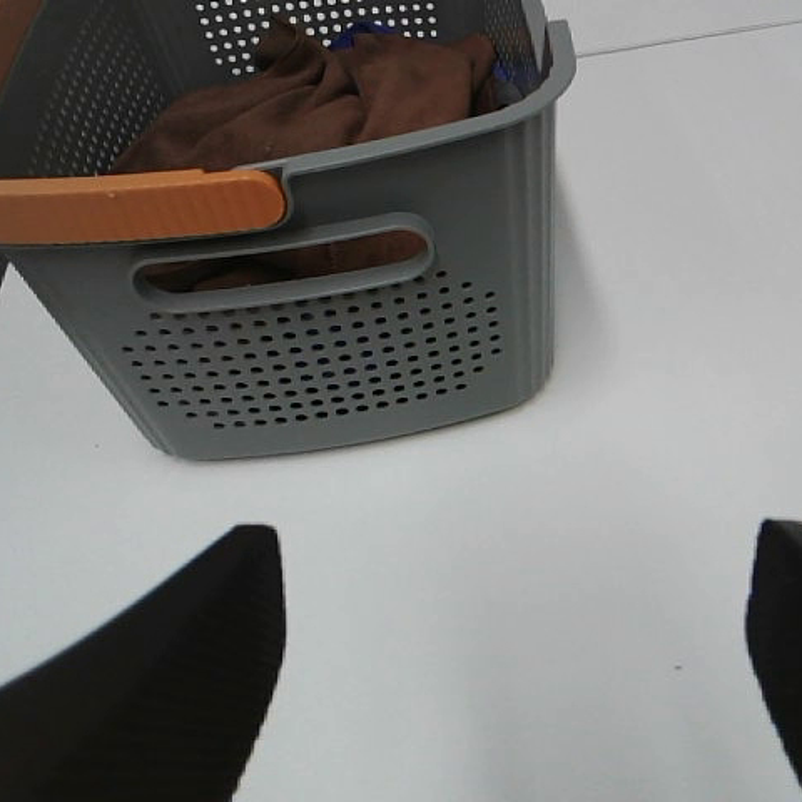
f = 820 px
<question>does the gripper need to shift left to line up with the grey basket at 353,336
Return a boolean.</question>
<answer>true</answer>
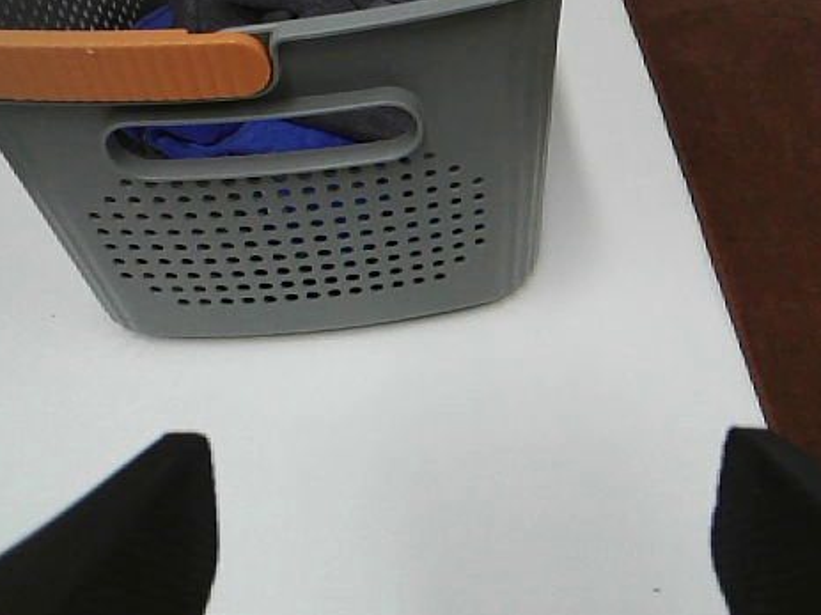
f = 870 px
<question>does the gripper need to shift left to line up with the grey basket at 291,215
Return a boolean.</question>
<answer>true</answer>
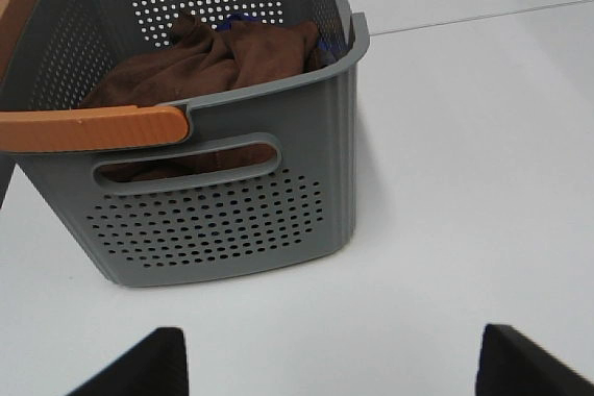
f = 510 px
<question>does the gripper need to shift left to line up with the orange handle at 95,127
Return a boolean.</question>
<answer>true</answer>
